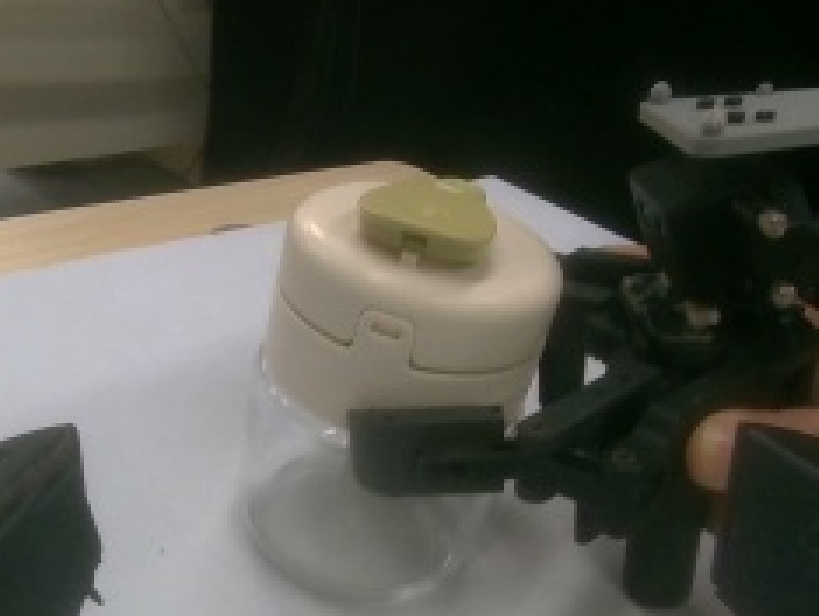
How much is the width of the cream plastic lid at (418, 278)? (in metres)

~0.075 m.

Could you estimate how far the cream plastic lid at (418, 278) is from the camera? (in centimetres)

~18.6 cm.

